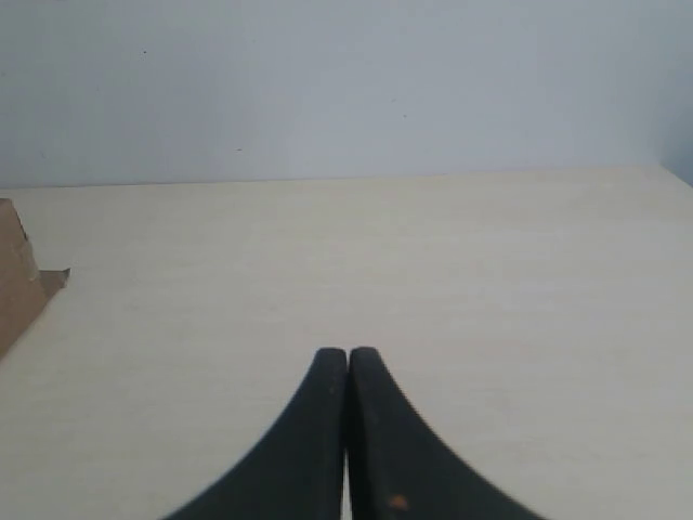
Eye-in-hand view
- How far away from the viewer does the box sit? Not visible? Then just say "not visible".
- Somewhere near 0.421 metres.
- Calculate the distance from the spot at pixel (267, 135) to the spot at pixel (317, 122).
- It comes to 0.063 metres.
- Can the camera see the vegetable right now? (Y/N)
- N.
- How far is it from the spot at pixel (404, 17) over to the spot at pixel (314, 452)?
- Just about 0.575 metres.
